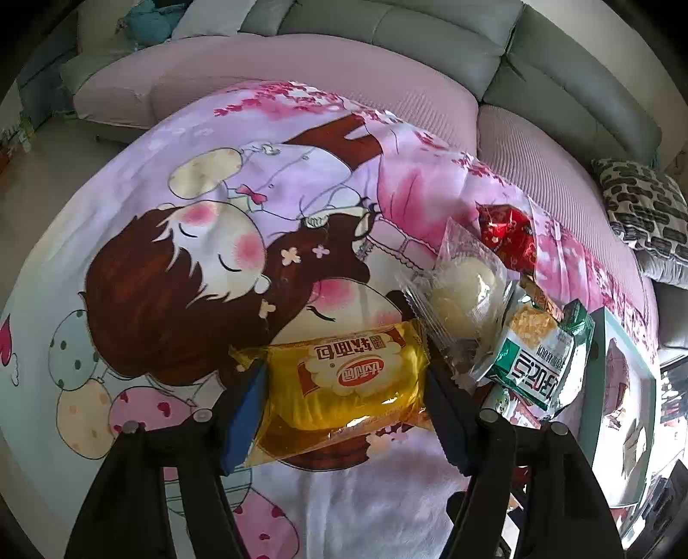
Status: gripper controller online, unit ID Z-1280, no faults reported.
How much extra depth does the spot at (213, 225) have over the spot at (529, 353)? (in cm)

4.5

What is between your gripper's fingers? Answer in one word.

Packet

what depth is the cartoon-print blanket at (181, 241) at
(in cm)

16.1

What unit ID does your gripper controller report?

The gripper controller reports unit ID Z-1280.

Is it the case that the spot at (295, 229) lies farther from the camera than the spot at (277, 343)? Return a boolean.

true

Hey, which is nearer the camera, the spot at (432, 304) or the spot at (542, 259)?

spot at (432, 304)

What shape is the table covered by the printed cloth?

The table looks round.

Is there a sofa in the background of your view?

Yes, there is.

